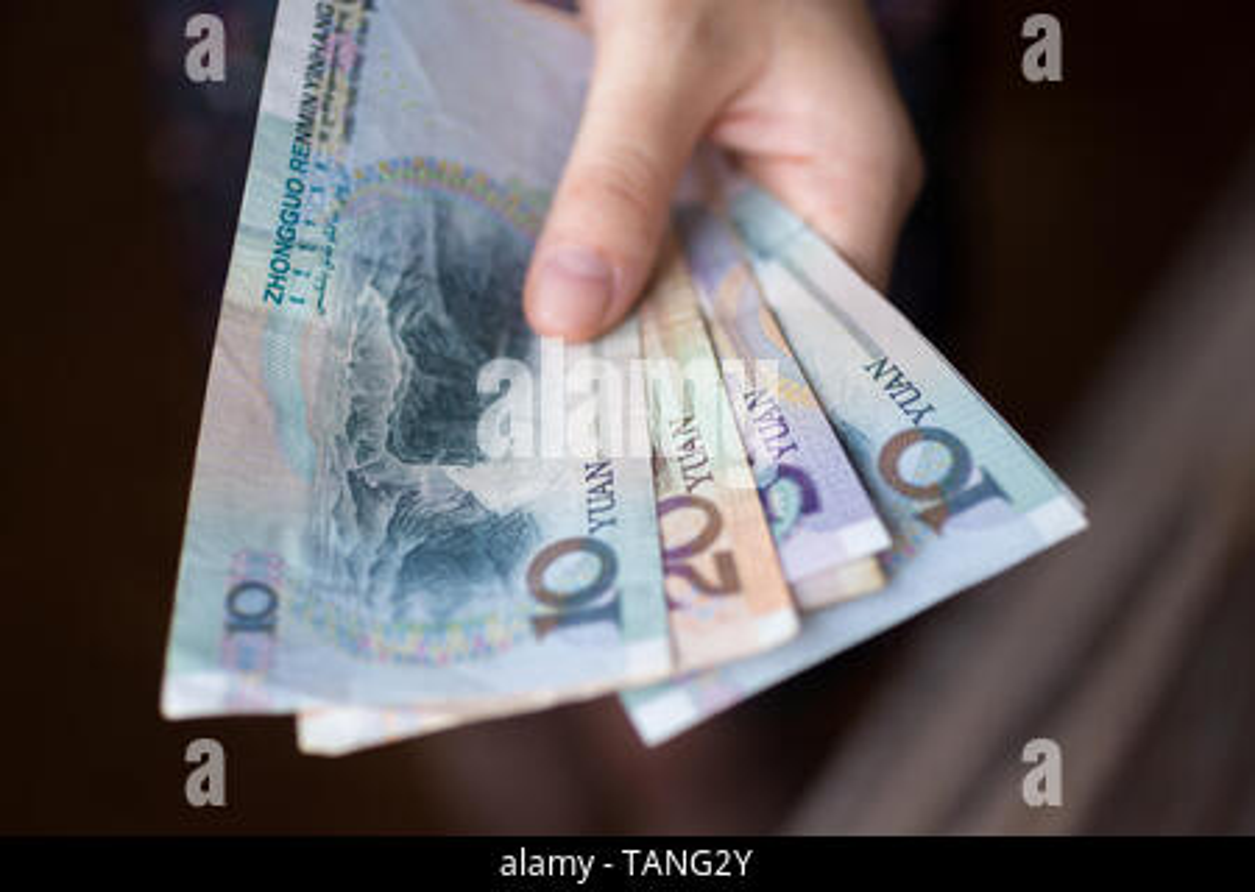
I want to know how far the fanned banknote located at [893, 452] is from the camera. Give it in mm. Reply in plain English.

The fanned banknote located at [893, 452] lies at roughly 260mm from the camera.

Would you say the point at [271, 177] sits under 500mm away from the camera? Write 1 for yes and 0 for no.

1

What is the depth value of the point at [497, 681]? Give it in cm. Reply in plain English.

The point at [497, 681] lies at roughly 23.6cm from the camera.

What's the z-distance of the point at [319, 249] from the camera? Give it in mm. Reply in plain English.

The point at [319, 249] lies at roughly 267mm from the camera.

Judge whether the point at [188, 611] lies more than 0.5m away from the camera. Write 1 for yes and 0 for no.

0

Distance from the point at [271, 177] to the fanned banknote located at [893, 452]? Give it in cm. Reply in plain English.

The estimated distance from the point at [271, 177] to the fanned banknote located at [893, 452] is 10.0cm.

